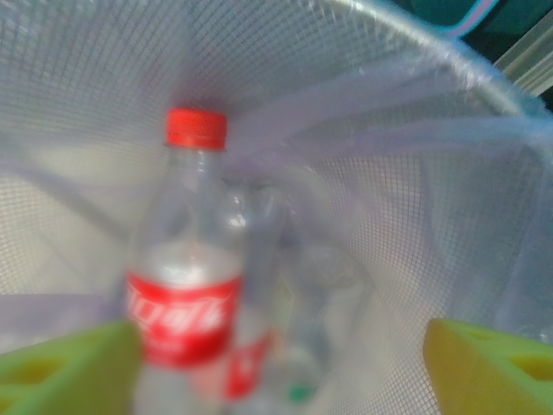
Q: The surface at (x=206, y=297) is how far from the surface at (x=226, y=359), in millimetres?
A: ~47 mm
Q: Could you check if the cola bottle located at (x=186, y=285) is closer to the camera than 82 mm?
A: no
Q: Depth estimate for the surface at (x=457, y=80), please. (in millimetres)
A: ~116 mm
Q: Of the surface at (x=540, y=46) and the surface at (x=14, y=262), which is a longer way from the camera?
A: the surface at (x=540, y=46)
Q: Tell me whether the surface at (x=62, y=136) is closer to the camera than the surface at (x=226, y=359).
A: yes
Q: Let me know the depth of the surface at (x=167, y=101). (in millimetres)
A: ~156 mm
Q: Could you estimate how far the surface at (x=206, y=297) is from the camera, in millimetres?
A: ~167 mm
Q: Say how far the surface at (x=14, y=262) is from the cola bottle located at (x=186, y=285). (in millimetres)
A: ~98 mm
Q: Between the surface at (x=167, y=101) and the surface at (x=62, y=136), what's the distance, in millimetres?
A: ~51 mm
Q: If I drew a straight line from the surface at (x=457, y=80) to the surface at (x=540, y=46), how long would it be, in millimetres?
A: ~260 mm
